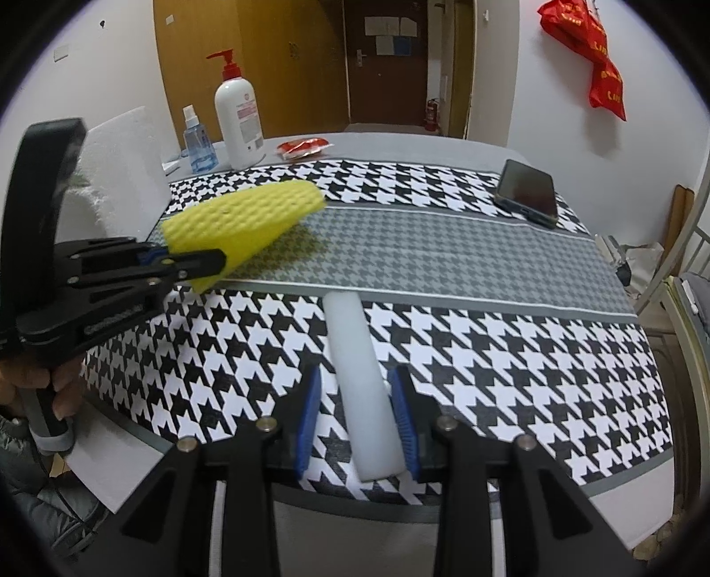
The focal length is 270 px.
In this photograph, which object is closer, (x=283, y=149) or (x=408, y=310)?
(x=408, y=310)

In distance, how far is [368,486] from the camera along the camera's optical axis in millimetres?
104

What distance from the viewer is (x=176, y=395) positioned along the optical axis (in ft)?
0.44

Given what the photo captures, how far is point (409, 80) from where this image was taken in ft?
8.59

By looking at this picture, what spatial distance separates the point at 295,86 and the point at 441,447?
2.23 m

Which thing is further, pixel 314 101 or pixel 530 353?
pixel 314 101

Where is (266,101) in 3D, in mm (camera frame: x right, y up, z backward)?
(-527, 1176, -1215)

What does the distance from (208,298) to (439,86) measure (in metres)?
3.86

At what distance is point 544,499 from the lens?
4.4 cm

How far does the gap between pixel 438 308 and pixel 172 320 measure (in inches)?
7.58

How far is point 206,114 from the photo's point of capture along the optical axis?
3.650ft

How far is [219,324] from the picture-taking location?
0.552 ft

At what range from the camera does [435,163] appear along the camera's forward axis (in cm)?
32.7

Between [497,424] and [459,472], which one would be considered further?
[497,424]

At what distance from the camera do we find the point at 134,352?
0.506ft

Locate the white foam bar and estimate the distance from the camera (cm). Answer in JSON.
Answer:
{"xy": [355, 355], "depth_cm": 13.2}

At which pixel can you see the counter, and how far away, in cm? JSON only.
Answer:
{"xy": [444, 249], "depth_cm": 20.5}

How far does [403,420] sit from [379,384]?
0.113 ft

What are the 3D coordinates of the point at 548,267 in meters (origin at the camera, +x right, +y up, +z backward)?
(0.164, 0.029, -0.188)
